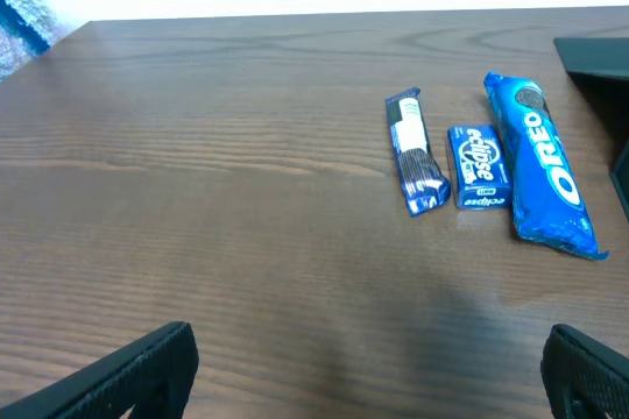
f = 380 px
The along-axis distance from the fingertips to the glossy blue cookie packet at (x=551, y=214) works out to 138 mm.
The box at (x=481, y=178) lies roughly 206 mm from the fingertips.
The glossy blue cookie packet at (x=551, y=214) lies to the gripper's right.
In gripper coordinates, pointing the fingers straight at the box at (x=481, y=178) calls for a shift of 84 mm right and 28 mm down.
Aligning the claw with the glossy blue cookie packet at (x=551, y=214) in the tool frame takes 115 mm right and 33 mm down.
